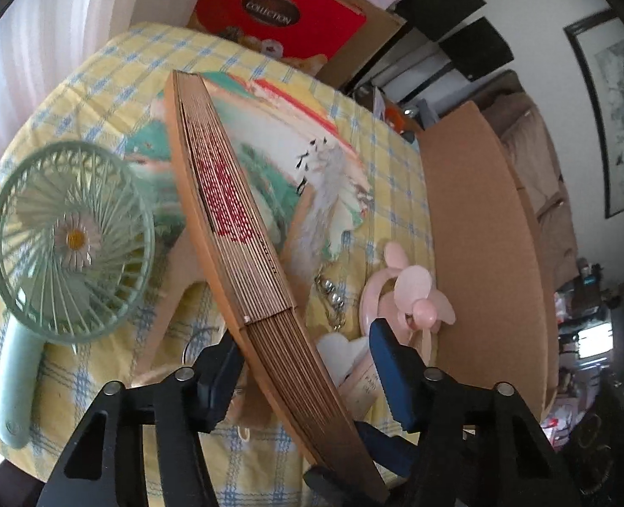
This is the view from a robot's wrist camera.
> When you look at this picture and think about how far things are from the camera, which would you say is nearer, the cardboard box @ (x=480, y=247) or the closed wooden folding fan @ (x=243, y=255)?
Closer: the closed wooden folding fan
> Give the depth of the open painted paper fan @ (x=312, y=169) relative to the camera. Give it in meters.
Roughly 0.186 m.
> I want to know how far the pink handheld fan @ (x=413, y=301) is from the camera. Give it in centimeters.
The depth is 16.1 cm.
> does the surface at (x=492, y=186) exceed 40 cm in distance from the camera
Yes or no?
No.
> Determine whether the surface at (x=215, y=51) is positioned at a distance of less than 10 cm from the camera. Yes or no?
No.
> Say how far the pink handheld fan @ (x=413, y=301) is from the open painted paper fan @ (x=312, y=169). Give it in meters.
Around 0.117 m, point to point.
